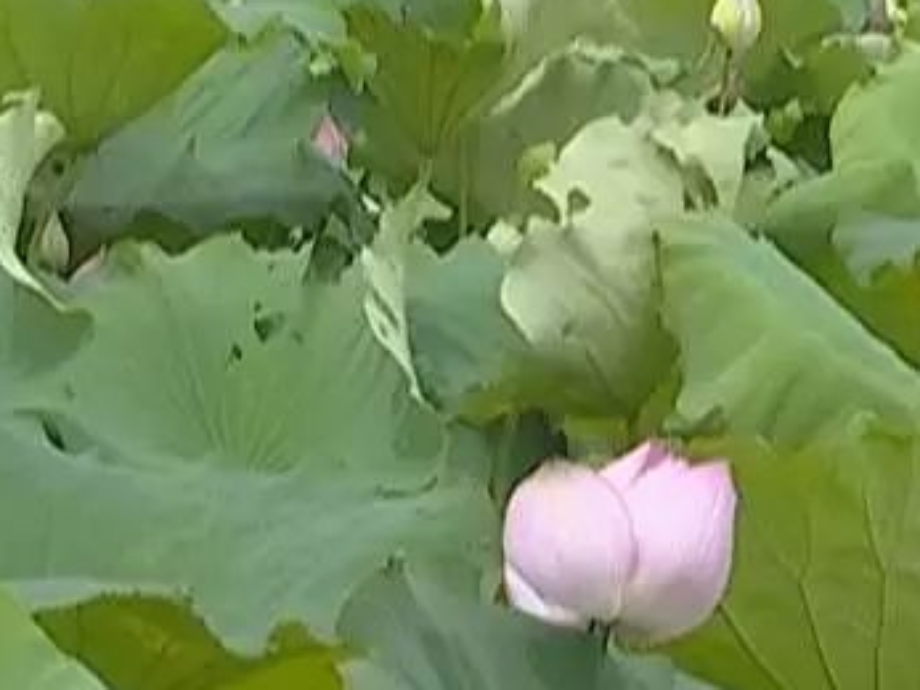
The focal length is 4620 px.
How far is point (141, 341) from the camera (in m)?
3.693
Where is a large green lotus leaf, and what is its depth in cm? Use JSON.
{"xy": [152, 460], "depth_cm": 346.0}
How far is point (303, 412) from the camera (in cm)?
364.9
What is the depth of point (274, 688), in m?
2.905
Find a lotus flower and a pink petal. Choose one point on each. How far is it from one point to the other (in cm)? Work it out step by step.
Lotus flower: at (621, 545), depth ~ 286.3 cm
Pink petal: at (677, 548), depth ~ 285.8 cm
Difference across the image ~ 3.4 cm
Depth difference = 286.3 - 285.8 = 0.5 cm
Straight-line distance = sqrt(difference across the image**2 + depth difference**2) = sqrt(3.4**2 + 0.5**2) = 3.4 cm
